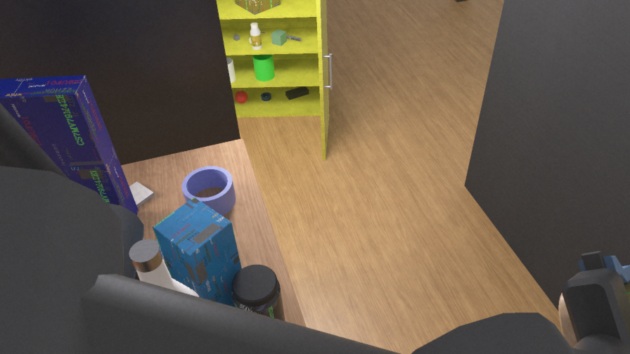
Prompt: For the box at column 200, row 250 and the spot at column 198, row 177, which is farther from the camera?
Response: I'd go with the spot at column 198, row 177.

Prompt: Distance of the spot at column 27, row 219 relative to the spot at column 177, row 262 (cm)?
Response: It comes to 50.6 cm.

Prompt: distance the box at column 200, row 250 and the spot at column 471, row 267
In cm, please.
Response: Approximately 139.6 cm.

